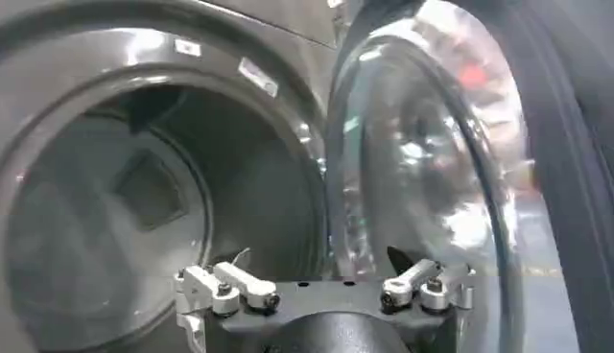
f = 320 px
<question>How far does the point at (45, 27) lie from the point of view of this shot? Tell me briefly.</question>
<answer>30.0 centimeters.</answer>
<question>How far does the point at (71, 54) lie from the point of view of this shot? Tell me briefly.</question>
<answer>31.7 centimeters.</answer>
<question>How far does the point at (29, 122) lie from the point of view of this shot? Tell me briefly.</question>
<answer>28.7 centimeters.</answer>
